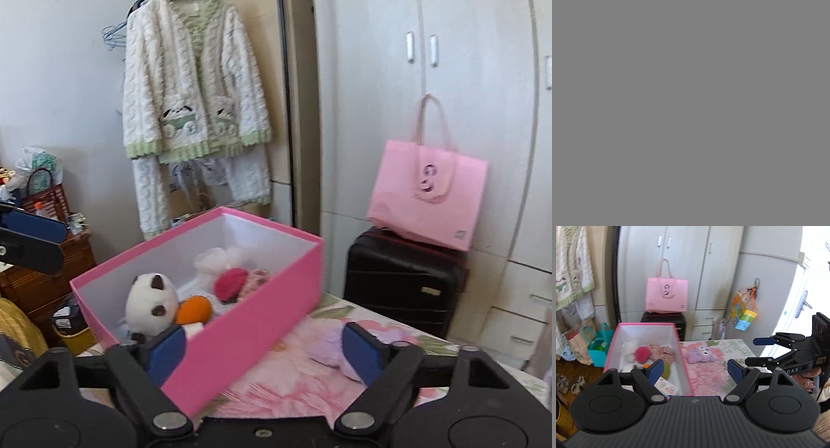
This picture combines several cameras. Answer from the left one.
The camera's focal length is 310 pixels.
the orange soft ball at (194,310) vs the magenta ball at (231,282) closest: orange soft ball
lens-to-spot at (485,98) distance (cm): 70.6
the spot at (110,13) depth (cm): 117.8
